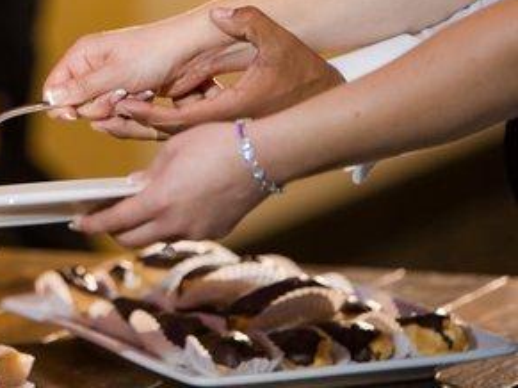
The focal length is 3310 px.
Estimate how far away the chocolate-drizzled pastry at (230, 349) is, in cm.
383.3
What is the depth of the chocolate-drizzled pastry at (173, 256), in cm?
446.8
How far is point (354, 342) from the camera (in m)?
3.871
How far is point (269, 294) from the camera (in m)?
4.078
